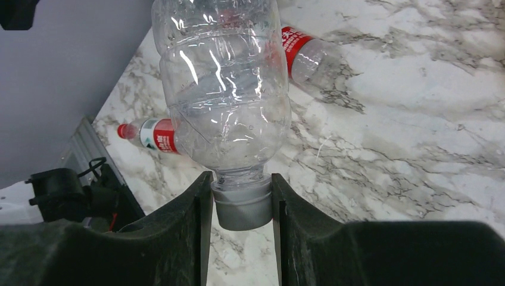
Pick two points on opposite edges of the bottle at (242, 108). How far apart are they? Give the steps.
Physical size ≈ 5.7 cm
Edge pixels: (171, 119), (289, 101)
Size in the image = √((289 − 171)² + (119 − 101)²) = 119 px
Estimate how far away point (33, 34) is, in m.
0.529
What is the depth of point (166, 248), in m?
0.062
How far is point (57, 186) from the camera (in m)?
0.436
